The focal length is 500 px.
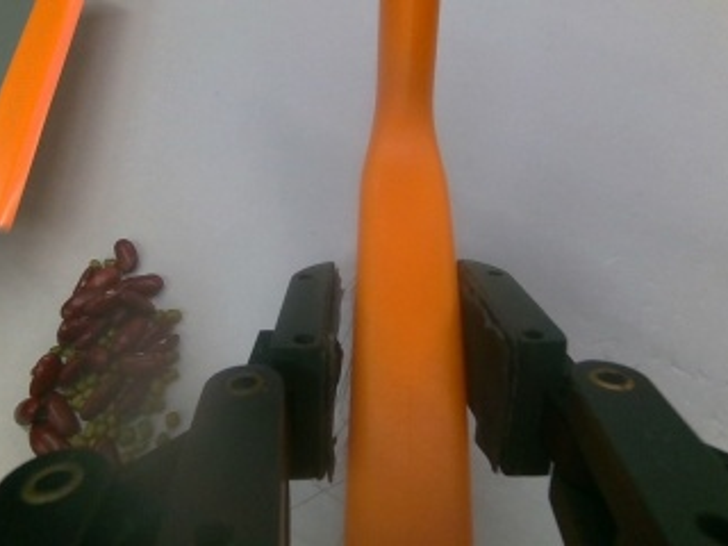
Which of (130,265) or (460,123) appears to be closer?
(130,265)

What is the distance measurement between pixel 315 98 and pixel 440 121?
2.28 inches

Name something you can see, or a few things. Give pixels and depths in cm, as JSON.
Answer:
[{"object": "beans", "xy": [103, 351], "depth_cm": 16.3}]

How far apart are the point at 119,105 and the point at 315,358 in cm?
20.5

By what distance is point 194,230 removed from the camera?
0.627 ft

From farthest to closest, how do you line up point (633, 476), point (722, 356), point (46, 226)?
point (46, 226)
point (722, 356)
point (633, 476)

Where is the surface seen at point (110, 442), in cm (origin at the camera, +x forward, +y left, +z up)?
(15.2, 7.9, -5.3)

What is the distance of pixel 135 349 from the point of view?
0.165m

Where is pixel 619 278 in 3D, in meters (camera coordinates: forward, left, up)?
(0.180, -0.092, -0.002)

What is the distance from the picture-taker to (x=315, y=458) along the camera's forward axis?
0.078 meters

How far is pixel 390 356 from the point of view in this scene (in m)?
0.084

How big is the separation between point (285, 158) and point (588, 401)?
17.0 centimetres

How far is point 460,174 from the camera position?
0.203m

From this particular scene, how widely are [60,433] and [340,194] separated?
0.127 metres

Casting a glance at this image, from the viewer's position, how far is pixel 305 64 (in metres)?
0.236

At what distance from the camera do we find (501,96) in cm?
22.4

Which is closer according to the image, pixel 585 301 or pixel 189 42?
pixel 585 301

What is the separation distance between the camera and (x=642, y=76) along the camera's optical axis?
228 mm
